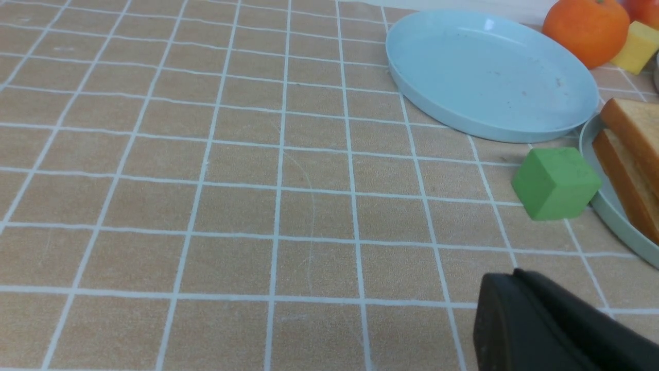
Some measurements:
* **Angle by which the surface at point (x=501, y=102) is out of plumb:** 89 deg
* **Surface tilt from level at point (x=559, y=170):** 2 deg
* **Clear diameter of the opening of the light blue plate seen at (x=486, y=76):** 7 inches
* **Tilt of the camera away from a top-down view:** 44 deg
